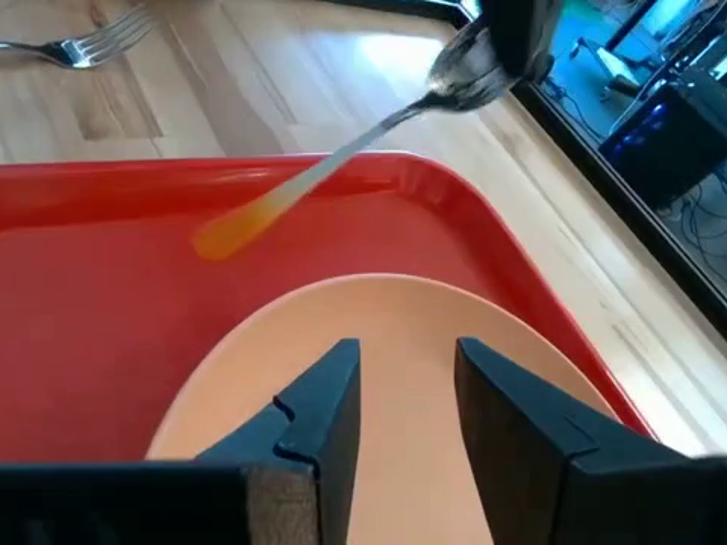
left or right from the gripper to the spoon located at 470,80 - right
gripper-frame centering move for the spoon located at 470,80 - right: 32 mm, up: 60 mm
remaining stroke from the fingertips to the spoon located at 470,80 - 120 mm
